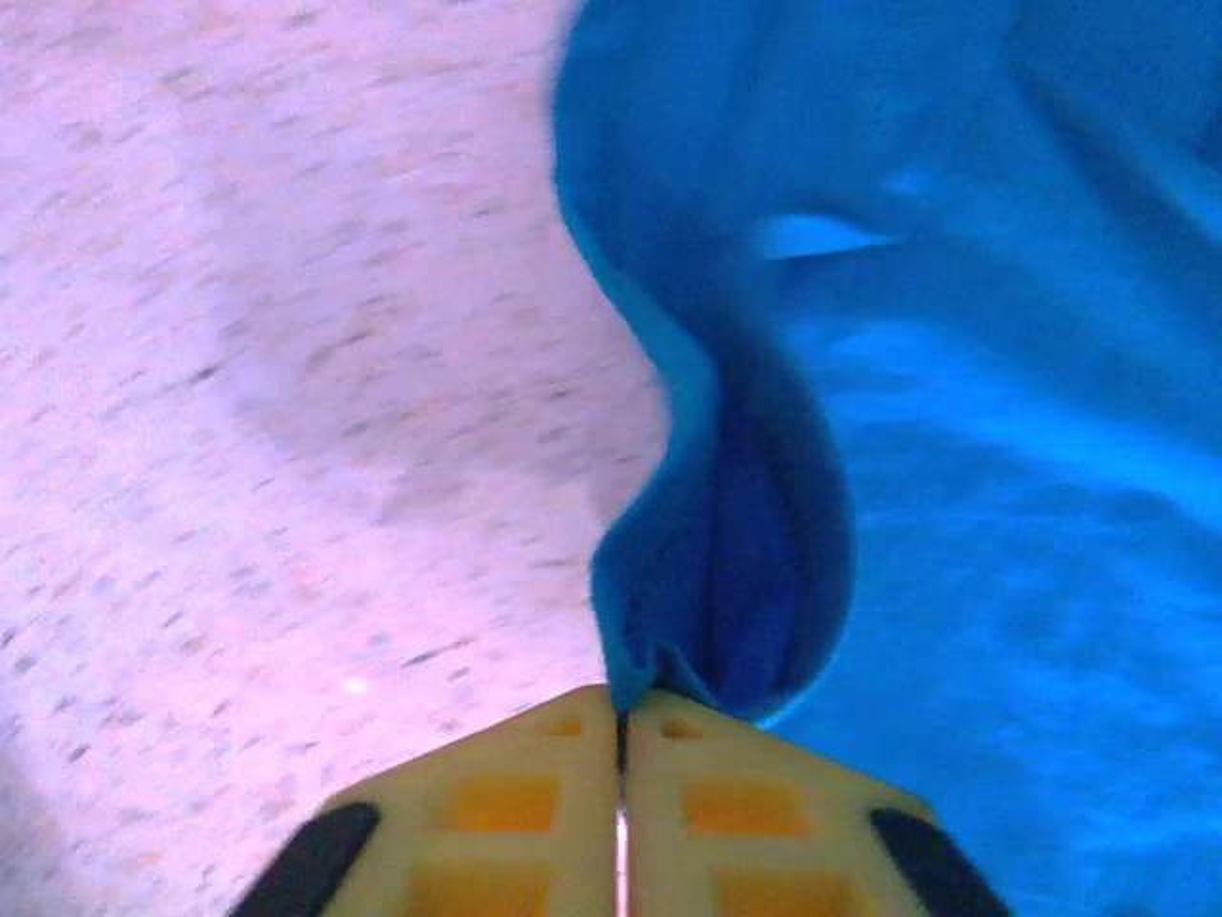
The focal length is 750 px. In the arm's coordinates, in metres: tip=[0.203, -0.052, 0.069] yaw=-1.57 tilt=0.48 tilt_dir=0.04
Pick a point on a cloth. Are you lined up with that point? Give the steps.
Cloth: pixel (902, 237)
Where the gripper would land: (629, 626)
Gap right in the image ~ 0.055 m
Gap up in the image ~ 0.080 m
Image right, in the arm's axes = (cos(yaw), sin(yaw)) = (cos(-1.57), sin(-1.57)) = (0.001, -1.000)
Image up, in the arm's axes = (-sin(yaw), cos(yaw)) = (1.000, 0.001)
Move = gap right * image right + gap up * image up = 0.055 * (0.001, -1.000) + 0.080 * (1.000, 0.001) = (0.080, -0.055) m
New position = tip + move = (0.203, -0.052) + (0.080, -0.055) = (0.283, -0.107) m
Distance to move = sqrt(0.080**2 + (-0.055)**2) = 0.097 m
Lined up (within 0.02 m)? 0.097 >= 0.02, so no
